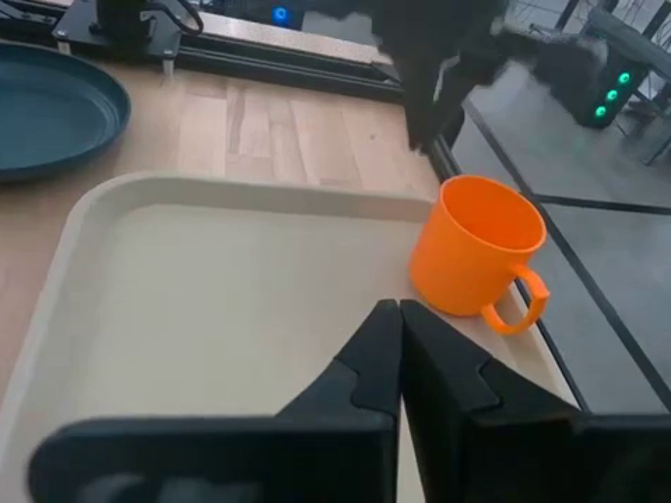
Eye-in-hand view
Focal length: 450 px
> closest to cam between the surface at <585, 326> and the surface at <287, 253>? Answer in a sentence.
When the surface at <585, 326> and the surface at <287, 253> are compared by distance to the camera, the closer is the surface at <287, 253>.
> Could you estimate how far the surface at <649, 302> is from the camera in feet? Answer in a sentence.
Measured from the camera, the surface at <649, 302> is 6 feet away.
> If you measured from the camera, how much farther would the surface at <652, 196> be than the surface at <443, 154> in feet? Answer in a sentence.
Subtracting the depth of the surface at <443, 154> from that of the surface at <652, 196> gives 7 feet.
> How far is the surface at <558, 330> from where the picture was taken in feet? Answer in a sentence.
From the look of it, the surface at <558, 330> is 5 feet from the camera.
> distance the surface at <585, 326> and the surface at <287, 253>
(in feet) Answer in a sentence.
distance from the surface at <585, 326> to the surface at <287, 253> is roughly 5 feet
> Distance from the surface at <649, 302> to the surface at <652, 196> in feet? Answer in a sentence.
The estimated distance from the surface at <649, 302> to the surface at <652, 196> is 3 feet.
